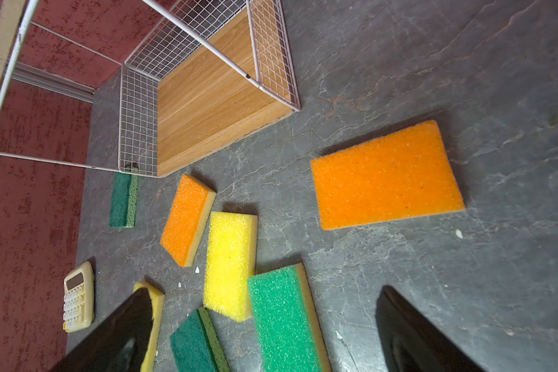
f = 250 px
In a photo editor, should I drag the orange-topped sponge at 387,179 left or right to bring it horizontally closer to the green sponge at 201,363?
left
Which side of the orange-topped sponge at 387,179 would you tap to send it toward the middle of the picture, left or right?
right
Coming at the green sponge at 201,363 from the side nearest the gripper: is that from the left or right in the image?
right
